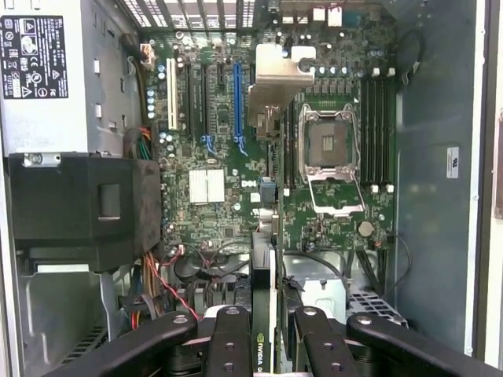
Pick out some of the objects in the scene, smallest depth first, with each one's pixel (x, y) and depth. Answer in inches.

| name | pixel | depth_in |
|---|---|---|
| black plastic box | [98, 212] | 10.3 |
| gray metal computer case | [441, 116] | 12.4 |
| green motherboard | [214, 165] | 15.7 |
| metal CPU socket | [329, 141] | 15.8 |

